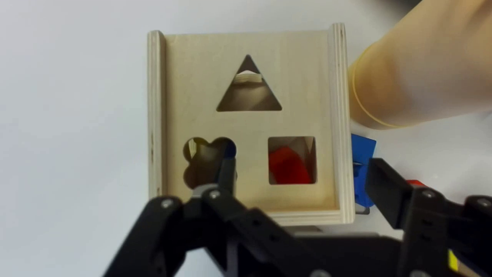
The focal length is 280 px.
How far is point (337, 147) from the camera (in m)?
0.196
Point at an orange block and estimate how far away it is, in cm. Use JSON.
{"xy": [289, 166], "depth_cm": 21.0}
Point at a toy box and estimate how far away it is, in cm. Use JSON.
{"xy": [192, 84], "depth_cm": 20.7}
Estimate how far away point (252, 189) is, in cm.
20.1
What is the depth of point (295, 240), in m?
0.085
